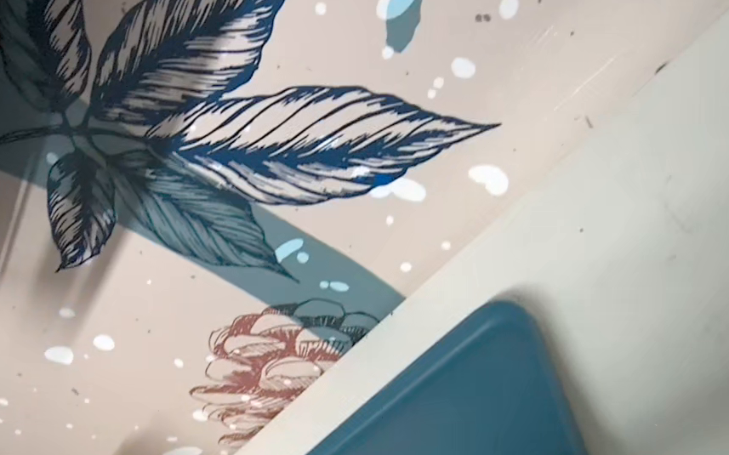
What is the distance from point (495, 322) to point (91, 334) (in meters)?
0.392

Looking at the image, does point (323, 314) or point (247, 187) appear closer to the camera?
point (247, 187)

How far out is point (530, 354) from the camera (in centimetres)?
35.8

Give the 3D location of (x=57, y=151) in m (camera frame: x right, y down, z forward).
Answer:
(-0.241, -0.060, 0.424)

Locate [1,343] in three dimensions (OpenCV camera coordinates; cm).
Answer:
(-39.1, 11.1, 54.1)

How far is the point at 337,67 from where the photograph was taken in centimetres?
41.0

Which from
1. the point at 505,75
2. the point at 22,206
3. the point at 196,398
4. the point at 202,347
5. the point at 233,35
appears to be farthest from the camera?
the point at 196,398

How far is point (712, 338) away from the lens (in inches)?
11.46

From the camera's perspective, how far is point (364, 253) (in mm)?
491

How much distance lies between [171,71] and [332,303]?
0.754 ft

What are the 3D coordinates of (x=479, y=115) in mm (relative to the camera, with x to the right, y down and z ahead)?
(68, -65, 430)

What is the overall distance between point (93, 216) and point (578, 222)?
35.5 cm

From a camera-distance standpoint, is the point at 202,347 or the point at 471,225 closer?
the point at 471,225

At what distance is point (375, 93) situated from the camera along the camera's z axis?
0.421 m

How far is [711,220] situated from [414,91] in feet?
0.591

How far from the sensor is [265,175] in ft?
1.481

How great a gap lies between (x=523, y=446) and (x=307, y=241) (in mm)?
227

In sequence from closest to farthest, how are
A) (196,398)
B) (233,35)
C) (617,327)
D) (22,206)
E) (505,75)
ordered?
(617,327)
(233,35)
(505,75)
(22,206)
(196,398)

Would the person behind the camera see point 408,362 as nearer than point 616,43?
No

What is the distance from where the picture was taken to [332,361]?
557 mm

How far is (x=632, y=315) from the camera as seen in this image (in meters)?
0.327

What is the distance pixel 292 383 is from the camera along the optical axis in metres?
0.577

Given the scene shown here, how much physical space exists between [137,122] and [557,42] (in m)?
0.276
